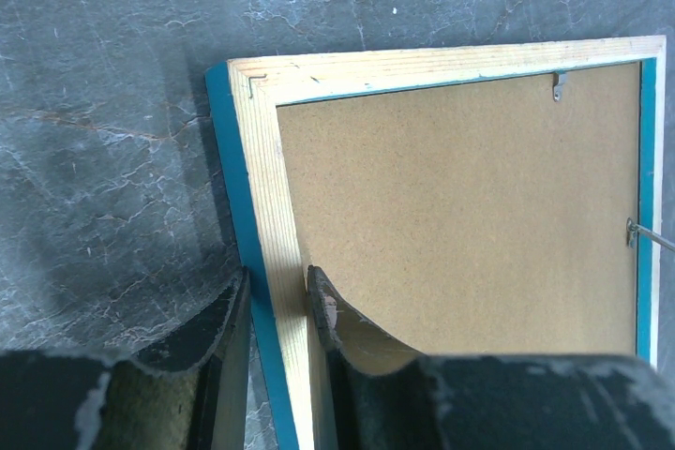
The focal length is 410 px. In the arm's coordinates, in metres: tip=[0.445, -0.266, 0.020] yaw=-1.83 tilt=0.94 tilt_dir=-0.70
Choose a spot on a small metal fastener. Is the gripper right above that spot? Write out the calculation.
Small metal fastener: at (560, 75)
Going straight down, the gripper lands at: (278, 276)
Gap right in the image ≈ 0.181 m
Gap up in the image ≈ 0.098 m
Image right, in the arm's axes = (cos(yaw), sin(yaw)) = (cos(-1.83), sin(-1.83)) = (-0.256, -0.967)
Image up, in the arm's axes = (-sin(yaw), cos(yaw)) = (0.967, -0.256)
Move = gap right × image right + gap up × image up = 0.181 × (-0.256, -0.967) + 0.098 × (0.967, -0.256) = (0.048, -0.200) m
New position = tip + move = (0.445, -0.266) + (0.048, -0.200) = (0.493, -0.466) m
Length of the move = √(0.048² + (-0.200)²) = 0.206 m
Lined up (within 0.02 m)? 0.206 ≥ 0.02, so no
